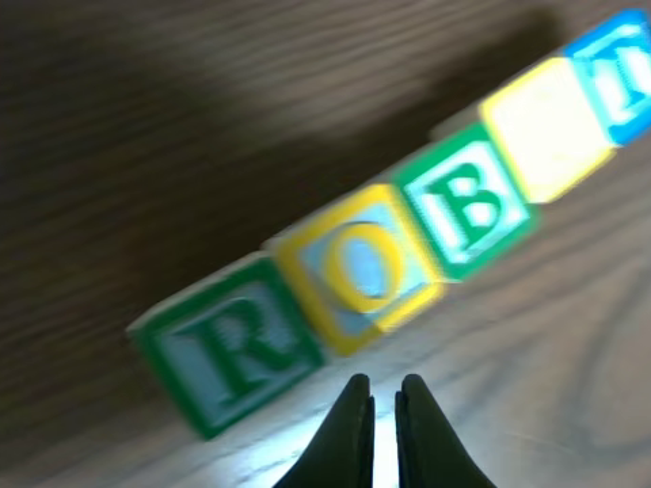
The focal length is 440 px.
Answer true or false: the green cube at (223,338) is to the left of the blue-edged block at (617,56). True.
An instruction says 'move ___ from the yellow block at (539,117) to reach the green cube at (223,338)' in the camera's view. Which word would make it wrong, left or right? Right.
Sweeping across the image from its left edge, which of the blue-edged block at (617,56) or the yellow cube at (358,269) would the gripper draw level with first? The yellow cube.
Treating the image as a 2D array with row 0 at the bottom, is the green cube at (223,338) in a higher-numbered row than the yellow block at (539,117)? No.
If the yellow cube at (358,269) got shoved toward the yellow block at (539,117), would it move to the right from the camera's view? Yes.
